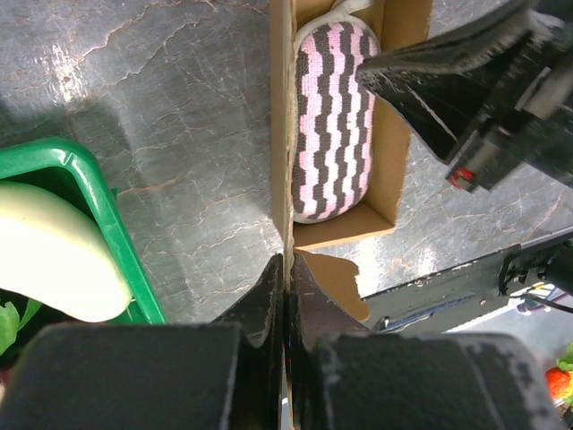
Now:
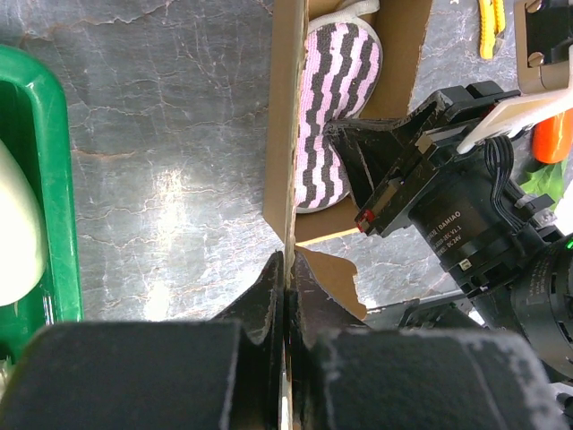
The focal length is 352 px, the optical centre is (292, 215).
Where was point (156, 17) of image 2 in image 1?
[159, 59]
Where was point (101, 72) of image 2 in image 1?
[131, 120]
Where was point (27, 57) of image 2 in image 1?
[61, 143]
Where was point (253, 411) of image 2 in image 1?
on the gripper
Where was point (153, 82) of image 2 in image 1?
[174, 114]
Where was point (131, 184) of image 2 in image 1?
[183, 203]
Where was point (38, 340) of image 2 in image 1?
on the gripper
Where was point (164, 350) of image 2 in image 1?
on the gripper
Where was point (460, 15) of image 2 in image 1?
out of view
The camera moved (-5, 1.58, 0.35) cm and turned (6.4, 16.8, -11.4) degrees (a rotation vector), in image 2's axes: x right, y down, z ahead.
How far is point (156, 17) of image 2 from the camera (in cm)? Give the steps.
Match in image 1: (159, 59)
Lens distortion: small
Without the rotation = (159, 59) rotated by (-6.4, -16.8, 11.4) degrees = (70, 48)
Parallax in x = 70 - 156 = -86 px
Pixels from centre = 70 - 292 = -222 px
Depth = (focal length · move right - pixels from centre · move ahead) / parallax = (352 · (-5) - (-222) · 0.35) / (-86) = (-1760 - (-77.7)) / (-86) = -1682.3 / (-86) = 19.6 cm
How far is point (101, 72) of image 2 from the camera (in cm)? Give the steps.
Match in image 1: (131, 120)
Lens distortion: small
Without the rotation = (131, 120) rotated by (-6.4, -16.8, 11.4) degrees = (15, 101)
Parallax in x = 15 - 101 = -86 px
Pixels from centre = 15 - 292 = -277 px
Depth = (focal length · move right - pixels from centre · move ahead) / parallax = (352 · (-5) - (-277) · 0.35) / (-86) = (-1760 - (-96.95)) / (-86) = -1663.05 / (-86) = 19.3 cm
